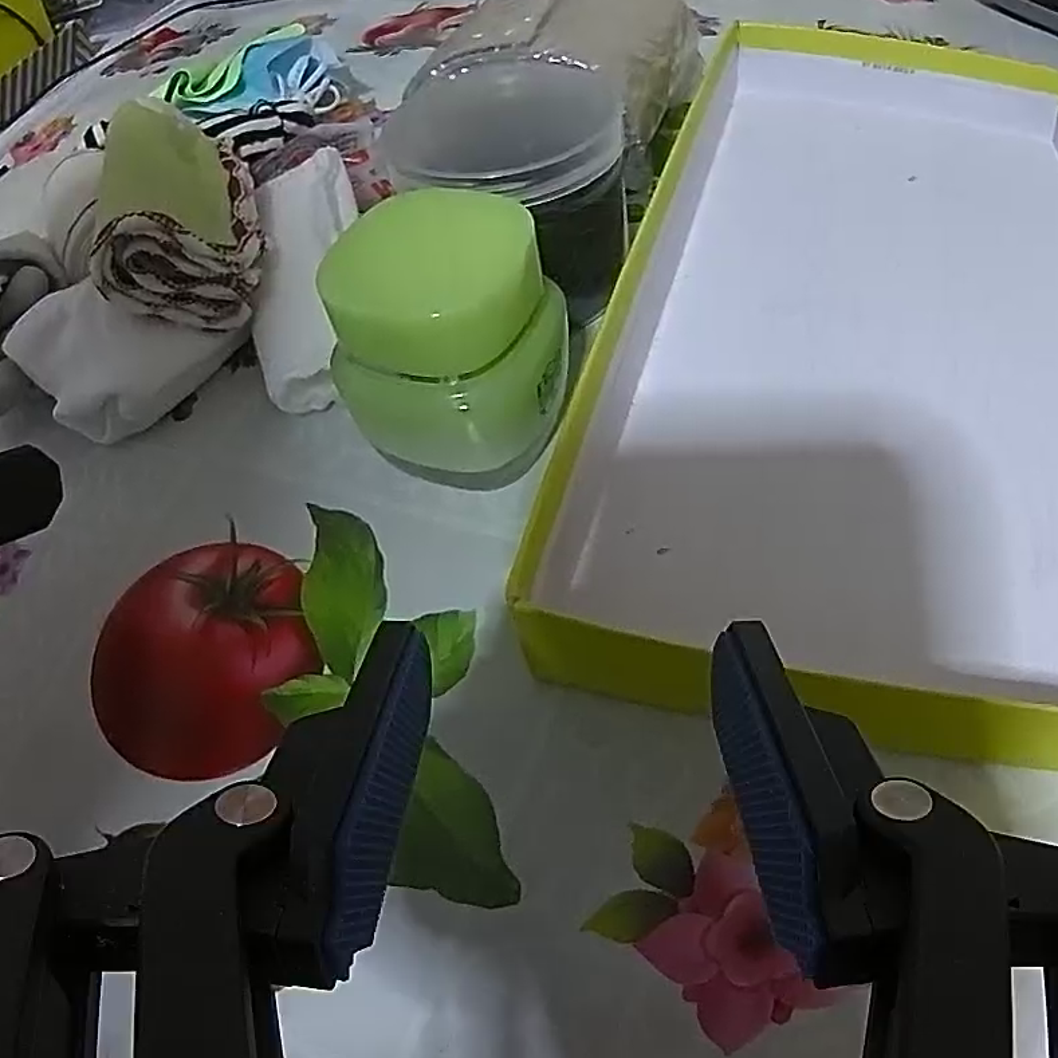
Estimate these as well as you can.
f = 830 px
From the image, the width of the green jar is estimated at 55mm.
Measured point to point, the green jar at pixel (x=445, y=315) and the white cloth at pixel (x=303, y=205) are 121mm apart.
The scene depth at the white cloth at pixel (x=303, y=205) is 258mm.
